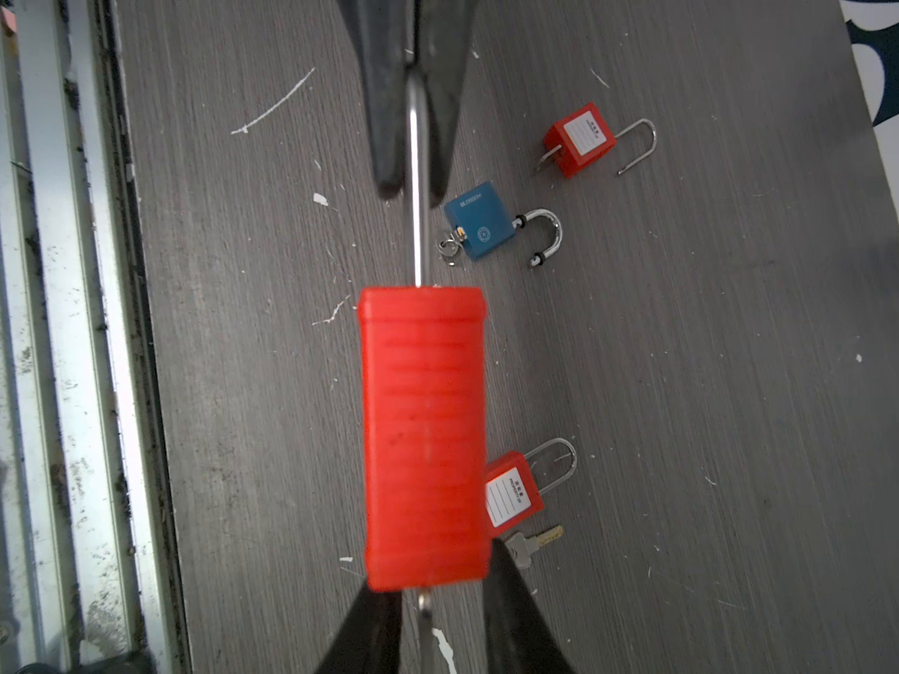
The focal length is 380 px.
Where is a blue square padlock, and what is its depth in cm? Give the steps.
Location: (479, 218)
Endpoints: (455, 235), (504, 205)
Span in pixels = √((504 - 455)² + (235 - 205)²) = 57 px
Physical span ≈ 4.3 cm
Distance from the camera = focal length × physical span / span in pixels = 380 × 4.3 / 57 = 28.7 cm
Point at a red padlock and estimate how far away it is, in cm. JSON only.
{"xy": [580, 139], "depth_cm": 30.5}
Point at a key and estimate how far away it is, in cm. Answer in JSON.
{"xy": [521, 543], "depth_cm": 27.6}
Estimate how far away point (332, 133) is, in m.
0.285
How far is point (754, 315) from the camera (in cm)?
35.2
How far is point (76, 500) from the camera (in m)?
0.224
